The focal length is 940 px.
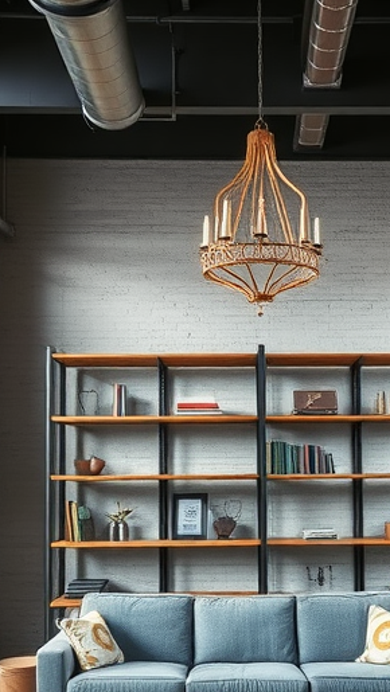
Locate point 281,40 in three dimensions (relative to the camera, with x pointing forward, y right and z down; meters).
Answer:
(5.89, 0.53, -1.82)

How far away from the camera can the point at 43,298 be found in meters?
7.26

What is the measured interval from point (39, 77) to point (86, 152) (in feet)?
4.74

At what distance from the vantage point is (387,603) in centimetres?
549

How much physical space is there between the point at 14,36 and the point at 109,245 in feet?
5.80

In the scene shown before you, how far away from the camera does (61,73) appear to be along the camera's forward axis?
19.2 ft

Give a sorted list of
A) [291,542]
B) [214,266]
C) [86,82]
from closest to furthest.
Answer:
[214,266] → [86,82] → [291,542]

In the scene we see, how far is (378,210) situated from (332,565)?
8.88 ft

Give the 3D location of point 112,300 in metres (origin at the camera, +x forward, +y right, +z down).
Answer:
(7.22, -0.62, -0.33)

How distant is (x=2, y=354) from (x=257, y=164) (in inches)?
142

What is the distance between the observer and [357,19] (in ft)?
18.2

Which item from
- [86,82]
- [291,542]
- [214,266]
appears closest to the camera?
[214,266]

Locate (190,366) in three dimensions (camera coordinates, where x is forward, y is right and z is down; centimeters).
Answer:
(709, -3, 16)

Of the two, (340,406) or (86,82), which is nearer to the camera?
(86,82)

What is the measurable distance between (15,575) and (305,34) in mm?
4189

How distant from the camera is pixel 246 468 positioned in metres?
6.95

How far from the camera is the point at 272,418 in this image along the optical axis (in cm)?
652

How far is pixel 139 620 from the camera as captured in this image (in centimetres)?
543

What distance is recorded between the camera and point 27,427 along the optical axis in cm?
709

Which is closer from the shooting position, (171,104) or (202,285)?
(171,104)

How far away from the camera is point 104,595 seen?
562 centimetres

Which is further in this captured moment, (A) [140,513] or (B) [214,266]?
(A) [140,513]

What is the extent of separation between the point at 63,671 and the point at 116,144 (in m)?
4.06
